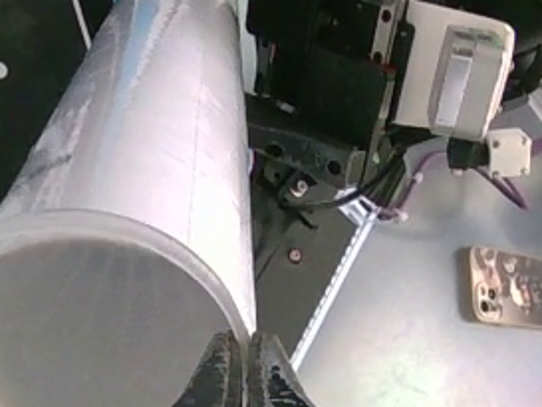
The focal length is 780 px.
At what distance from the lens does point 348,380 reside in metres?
0.625

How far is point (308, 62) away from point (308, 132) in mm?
36

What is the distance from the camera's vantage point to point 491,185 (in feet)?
2.657

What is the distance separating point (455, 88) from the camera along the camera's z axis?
33.5 centimetres

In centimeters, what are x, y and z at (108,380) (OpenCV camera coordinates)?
(-3.5, 3.7, 16.2)

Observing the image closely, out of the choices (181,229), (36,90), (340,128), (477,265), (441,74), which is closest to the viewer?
(181,229)

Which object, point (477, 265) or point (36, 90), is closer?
point (36, 90)

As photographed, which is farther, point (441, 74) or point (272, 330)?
point (272, 330)

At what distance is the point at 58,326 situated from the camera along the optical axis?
160 millimetres

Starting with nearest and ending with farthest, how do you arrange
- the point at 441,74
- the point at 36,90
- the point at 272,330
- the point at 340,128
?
1. the point at 441,74
2. the point at 340,128
3. the point at 36,90
4. the point at 272,330

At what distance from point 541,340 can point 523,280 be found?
68 millimetres

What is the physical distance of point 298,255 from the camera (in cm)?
61.8

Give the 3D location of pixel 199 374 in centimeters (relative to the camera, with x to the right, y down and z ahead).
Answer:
(-1.1, 2.6, 11.7)

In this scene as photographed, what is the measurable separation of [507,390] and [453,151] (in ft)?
1.533

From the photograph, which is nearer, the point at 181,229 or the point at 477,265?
the point at 181,229

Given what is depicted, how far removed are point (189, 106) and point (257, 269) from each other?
38.3cm

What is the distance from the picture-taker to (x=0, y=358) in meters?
0.158

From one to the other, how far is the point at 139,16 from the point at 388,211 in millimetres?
437

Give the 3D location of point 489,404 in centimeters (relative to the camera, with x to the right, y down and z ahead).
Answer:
(20.7, 19.0, 72.7)

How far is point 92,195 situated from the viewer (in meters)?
0.147

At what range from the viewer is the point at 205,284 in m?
0.145

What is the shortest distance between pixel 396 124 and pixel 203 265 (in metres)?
0.266

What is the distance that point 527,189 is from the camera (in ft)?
2.780
